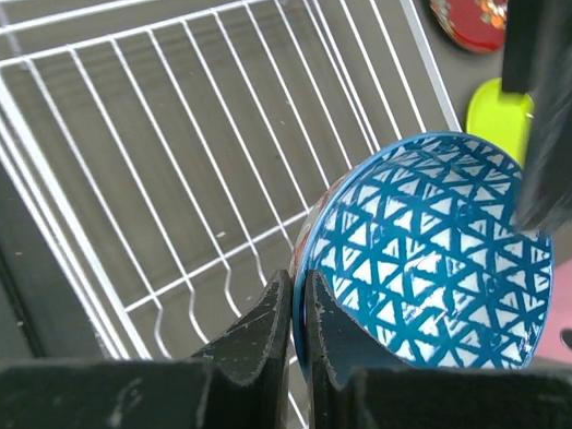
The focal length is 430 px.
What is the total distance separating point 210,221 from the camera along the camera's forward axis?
0.37 m

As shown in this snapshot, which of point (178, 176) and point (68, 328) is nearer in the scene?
point (68, 328)

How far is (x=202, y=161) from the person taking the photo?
0.37 meters

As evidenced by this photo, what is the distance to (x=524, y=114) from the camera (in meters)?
0.55

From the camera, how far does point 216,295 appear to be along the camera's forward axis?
0.37m

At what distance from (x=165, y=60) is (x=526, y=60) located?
28.2cm

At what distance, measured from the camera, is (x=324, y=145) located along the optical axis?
0.43 m

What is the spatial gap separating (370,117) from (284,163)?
4.60 inches

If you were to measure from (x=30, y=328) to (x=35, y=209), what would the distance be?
0.285ft

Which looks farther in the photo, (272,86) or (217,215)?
(272,86)

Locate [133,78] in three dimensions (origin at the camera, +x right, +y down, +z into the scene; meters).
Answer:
(-0.122, -0.110, 0.352)

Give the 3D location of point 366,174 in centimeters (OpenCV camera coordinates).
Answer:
(3.1, -1.6, 16.6)

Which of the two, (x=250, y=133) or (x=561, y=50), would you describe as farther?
(x=250, y=133)

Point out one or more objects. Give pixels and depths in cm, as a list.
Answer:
- blue-white patterned bowl (431, 250): 19.7 cm

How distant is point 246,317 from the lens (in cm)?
10.0

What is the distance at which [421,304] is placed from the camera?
0.653ft

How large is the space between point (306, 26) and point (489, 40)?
259mm

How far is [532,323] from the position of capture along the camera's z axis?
17.7cm
